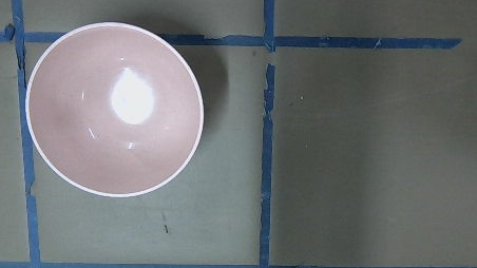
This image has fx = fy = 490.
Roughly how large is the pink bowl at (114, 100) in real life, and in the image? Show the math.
True size ≈ 14.9 cm
Opposite edges: (26, 110), (203, 110)
Apparent size = 203 - 26 = 177 px
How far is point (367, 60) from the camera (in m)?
0.474
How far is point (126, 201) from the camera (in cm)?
50.2
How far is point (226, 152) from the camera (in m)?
0.492
